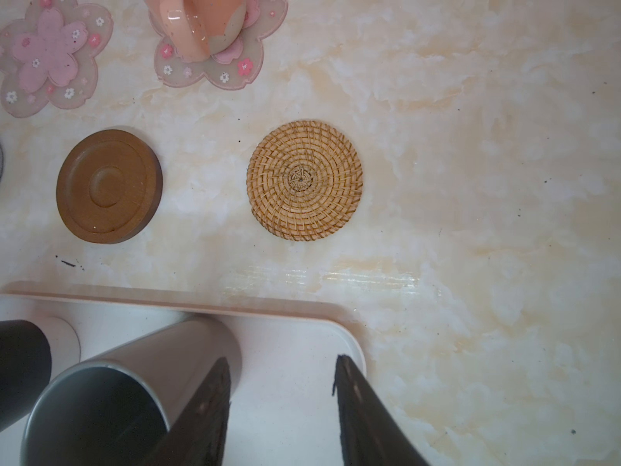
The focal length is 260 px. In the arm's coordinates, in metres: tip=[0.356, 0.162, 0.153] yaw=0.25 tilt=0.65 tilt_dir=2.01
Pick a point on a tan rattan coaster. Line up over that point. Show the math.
Tan rattan coaster: pixel (305, 183)
Where the gripper would land: (300, 314)
Offset right in the image ≈ 0.006 m
Offset up in the image ≈ 0.109 m
Image right, in the arm's axes = (cos(yaw), sin(yaw)) = (cos(0.25), sin(0.25)) = (0.969, 0.247)
Image up, in the arm's axes = (-sin(yaw), cos(yaw)) = (-0.247, 0.969)
Move = offset right · image right + offset up · image up = 0.006 · (0.969, 0.247) + 0.109 · (-0.247, 0.969) = (-0.021, 0.107) m
New position = tip + move = (0.356, 0.162) + (-0.021, 0.107) = (0.335, 0.269) m
Length of the move = √((-0.021)² + 0.107²) = 0.109 m
Lined up already (within 0.02 m)? 0.109 ≥ 0.02, so no
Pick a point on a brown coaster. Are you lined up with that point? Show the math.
Brown coaster: pixel (108, 188)
Where the gripper would land: (300, 314)
Offset right in the image ≈ -0.193 m
Offset up in the image ≈ 0.112 m
Image right, in the arm's axes = (cos(yaw), sin(yaw)) = (cos(0.25), sin(0.25)) = (0.969, 0.247)
Image up, in the arm's axes = (-sin(yaw), cos(yaw)) = (-0.247, 0.969)
Move = offset right · image right + offset up · image up = -0.193 · (0.969, 0.247) + 0.112 · (-0.247, 0.969) = (-0.215, 0.061) m
New position = tip + move = (0.356, 0.162) + (-0.215, 0.061) = (0.141, 0.223) m
Length of the move = √((-0.215)² + 0.061²) = 0.223 m
Lined up (within 0.02 m)? 0.223 ≥ 0.02, so no
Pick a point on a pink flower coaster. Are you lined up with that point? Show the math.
Pink flower coaster: pixel (46, 47)
Where the gripper would land: (300, 314)
Offset right in the image ≈ -0.291 m
Offset up in the image ≈ 0.276 m
Image right, in the arm's axes = (cos(yaw), sin(yaw)) = (cos(0.25), sin(0.25)) = (0.969, 0.247)
Image up, in the arm's axes = (-sin(yaw), cos(yaw)) = (-0.247, 0.969)
Move = offset right · image right + offset up · image up = -0.291 · (0.969, 0.247) + 0.276 · (-0.247, 0.969) = (-0.350, 0.196) m
New position = tip + move = (0.356, 0.162) + (-0.350, 0.196) = (0.006, 0.358) m
Length of the move = √((-0.350)² + 0.196²) = 0.401 m
Lined up (within 0.02 m)? 0.401 ≥ 0.02, so no
